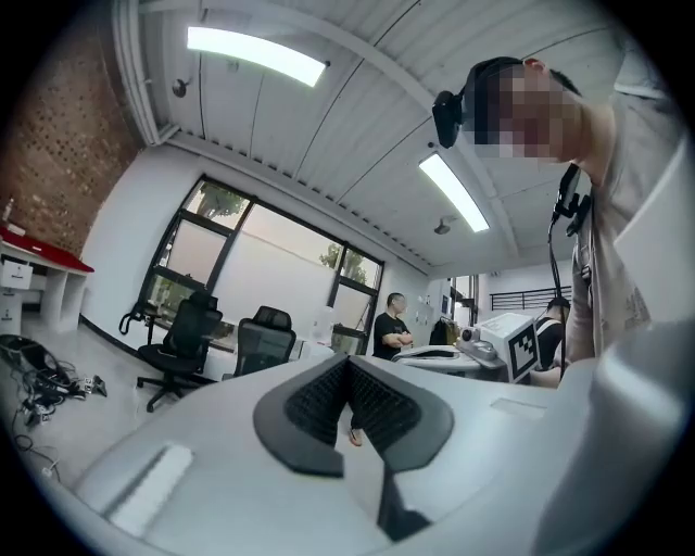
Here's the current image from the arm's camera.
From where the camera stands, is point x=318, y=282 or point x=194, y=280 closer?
Point x=194, y=280
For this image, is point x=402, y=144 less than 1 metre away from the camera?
No
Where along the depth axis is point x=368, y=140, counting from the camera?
1.42 metres
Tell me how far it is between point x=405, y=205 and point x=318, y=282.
1.81 metres
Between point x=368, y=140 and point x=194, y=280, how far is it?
2.69 metres
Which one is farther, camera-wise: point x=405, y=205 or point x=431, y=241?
Point x=431, y=241
